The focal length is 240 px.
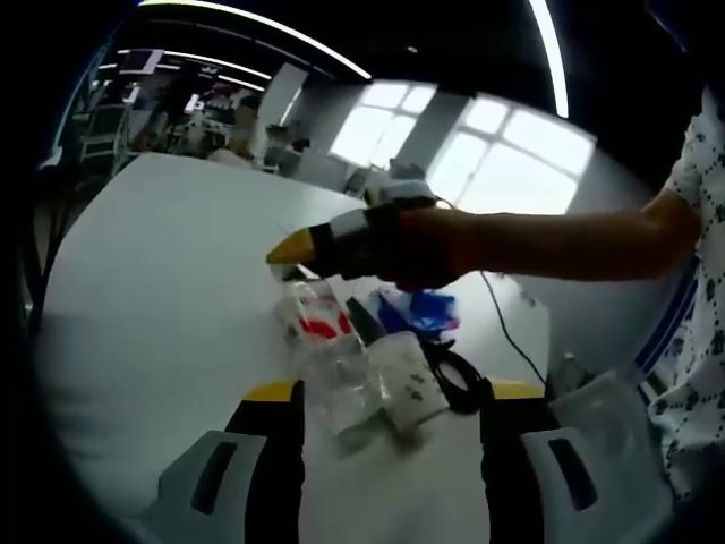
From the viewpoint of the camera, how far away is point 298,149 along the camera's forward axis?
2.862m

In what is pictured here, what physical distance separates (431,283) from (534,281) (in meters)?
2.333

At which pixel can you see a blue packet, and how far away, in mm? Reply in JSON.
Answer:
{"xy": [428, 308], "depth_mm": 401}

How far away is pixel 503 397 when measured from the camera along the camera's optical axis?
0.084 meters

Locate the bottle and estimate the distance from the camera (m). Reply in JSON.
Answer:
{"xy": [323, 340], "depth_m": 0.179}

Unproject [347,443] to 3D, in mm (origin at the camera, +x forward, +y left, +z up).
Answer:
(165, 32, -136)

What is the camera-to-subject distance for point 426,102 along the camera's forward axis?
9.319 feet

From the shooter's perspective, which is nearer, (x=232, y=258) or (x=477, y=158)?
(x=232, y=258)

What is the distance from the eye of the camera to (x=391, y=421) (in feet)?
0.679

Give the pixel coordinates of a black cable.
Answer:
(459, 380)

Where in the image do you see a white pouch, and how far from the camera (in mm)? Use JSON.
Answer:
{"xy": [406, 380], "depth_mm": 191}

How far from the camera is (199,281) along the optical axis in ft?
0.732

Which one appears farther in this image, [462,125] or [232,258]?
[462,125]

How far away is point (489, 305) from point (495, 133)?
2.648 metres

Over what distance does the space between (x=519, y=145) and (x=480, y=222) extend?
285.3 cm

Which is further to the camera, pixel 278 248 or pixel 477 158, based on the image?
pixel 477 158

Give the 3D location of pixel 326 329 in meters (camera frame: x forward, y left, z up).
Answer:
(0.185, 0.047, -0.039)

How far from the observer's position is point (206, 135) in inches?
76.85

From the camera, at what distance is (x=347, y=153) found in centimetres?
378.5

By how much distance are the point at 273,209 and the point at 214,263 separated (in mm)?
314

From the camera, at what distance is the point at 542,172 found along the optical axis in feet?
6.678
